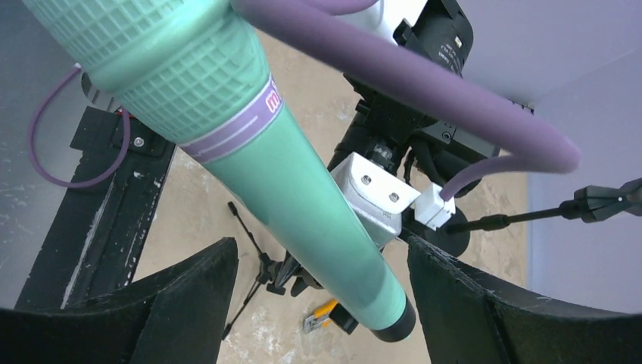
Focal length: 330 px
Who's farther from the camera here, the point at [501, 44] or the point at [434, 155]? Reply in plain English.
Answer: I think the point at [501, 44].
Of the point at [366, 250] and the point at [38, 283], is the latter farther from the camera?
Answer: Yes
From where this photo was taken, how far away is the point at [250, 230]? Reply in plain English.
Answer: The camera is 51.5 centimetres from the point at [250, 230].
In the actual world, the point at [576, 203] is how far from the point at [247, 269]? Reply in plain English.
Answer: Close to 44.1 centimetres.
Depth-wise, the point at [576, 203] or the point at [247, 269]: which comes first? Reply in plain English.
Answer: Looks like the point at [576, 203].
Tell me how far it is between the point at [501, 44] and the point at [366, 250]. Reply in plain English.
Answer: Roughly 69.4 centimetres in a straight line.
